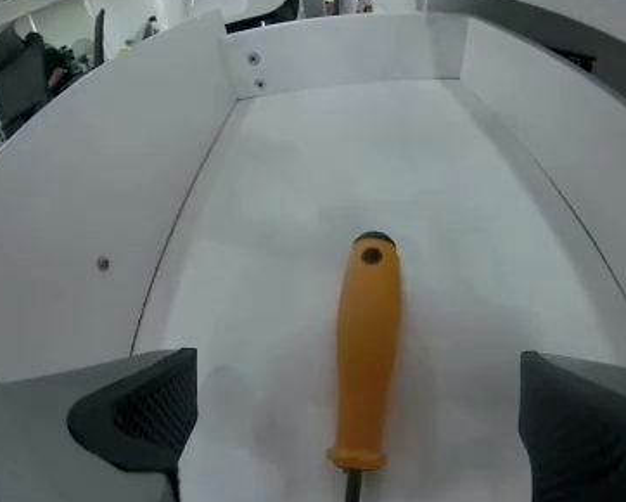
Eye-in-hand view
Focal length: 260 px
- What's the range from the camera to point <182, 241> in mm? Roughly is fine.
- 176 millimeters.
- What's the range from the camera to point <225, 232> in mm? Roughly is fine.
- 172 millimeters.
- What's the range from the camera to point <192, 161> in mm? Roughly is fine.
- 213 millimeters.
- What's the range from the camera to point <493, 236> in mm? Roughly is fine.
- 129 millimeters.
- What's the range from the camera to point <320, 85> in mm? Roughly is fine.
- 278 millimeters.
